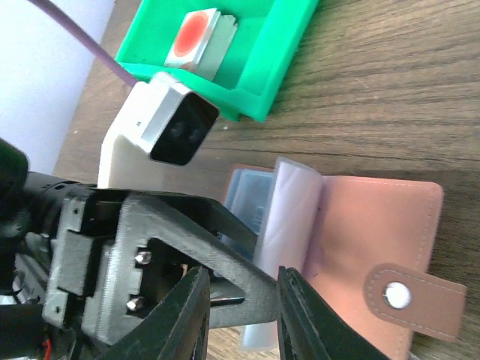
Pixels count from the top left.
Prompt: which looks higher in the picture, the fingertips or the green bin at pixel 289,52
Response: The green bin at pixel 289,52 is higher in the picture.

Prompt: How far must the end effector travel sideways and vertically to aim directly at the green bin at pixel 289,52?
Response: Approximately 0.03 m to the right and 0.07 m up.

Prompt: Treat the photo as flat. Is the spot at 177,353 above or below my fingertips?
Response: In the photo, the spot at 177,353 is below the fingertips.

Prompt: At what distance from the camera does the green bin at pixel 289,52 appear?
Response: That's 0.21 m.

